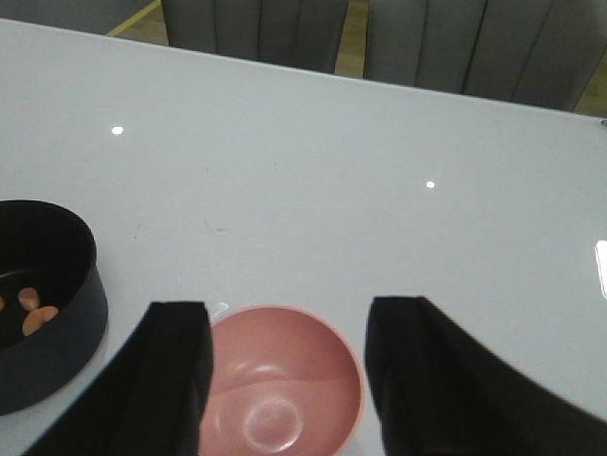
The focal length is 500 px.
Would a 5 inches advance of the TCP along its approach vector fall short of the empty pink bowl at <285, 406>? Yes or no? -> yes
